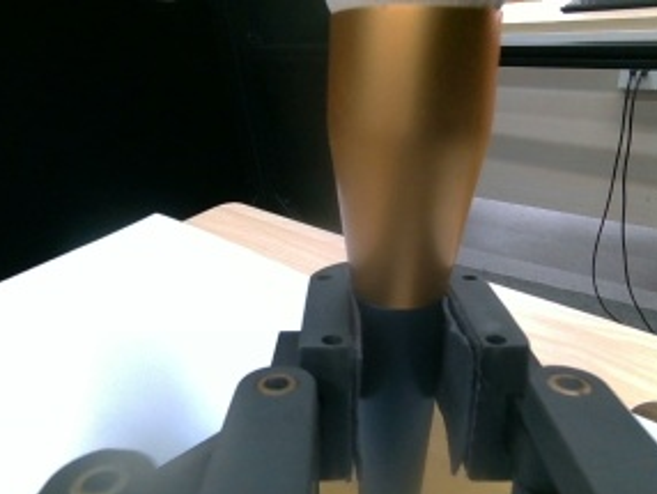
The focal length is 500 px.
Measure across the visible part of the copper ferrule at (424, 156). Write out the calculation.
Physical size ≈ 2.3 cm
Edges: (333, 153), (482, 159)
Apparent size = √((482 - 333)² + (159 - 153)²) = 149 px
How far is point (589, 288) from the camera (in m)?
1.465
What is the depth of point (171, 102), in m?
1.172
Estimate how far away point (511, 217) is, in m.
1.519
